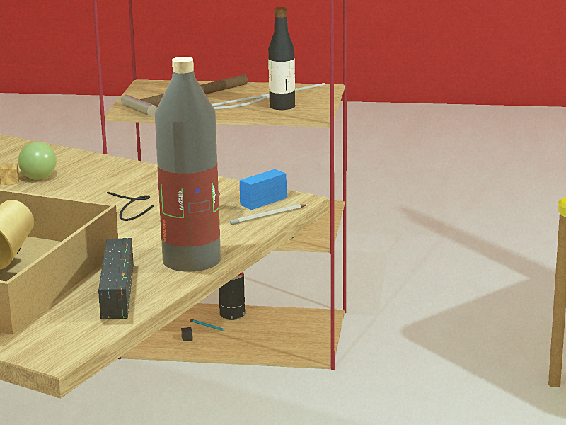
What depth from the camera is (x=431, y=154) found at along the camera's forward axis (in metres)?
4.633

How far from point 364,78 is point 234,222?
3.113 meters

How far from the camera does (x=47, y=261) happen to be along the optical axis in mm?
1857

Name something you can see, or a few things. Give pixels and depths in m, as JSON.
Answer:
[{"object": "box", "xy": [116, 279], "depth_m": 1.847}]

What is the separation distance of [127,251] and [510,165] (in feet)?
9.120

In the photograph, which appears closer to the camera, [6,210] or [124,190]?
[6,210]

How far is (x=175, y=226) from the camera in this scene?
6.410ft

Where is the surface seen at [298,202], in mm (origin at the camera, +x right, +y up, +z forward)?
(27, 16, 2226)

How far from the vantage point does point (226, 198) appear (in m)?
2.249

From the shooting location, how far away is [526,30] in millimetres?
5026

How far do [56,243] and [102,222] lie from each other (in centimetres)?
12.3

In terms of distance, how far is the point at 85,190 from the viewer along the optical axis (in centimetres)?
229.4

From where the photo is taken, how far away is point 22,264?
2.003 meters

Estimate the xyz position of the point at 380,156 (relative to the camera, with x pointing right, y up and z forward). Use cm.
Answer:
(34.0, 19.5, 462.8)

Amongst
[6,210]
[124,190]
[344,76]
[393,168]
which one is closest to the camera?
[6,210]

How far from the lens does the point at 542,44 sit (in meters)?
5.038

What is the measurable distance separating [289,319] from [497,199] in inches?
42.35

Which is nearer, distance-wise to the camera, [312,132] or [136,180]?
[136,180]
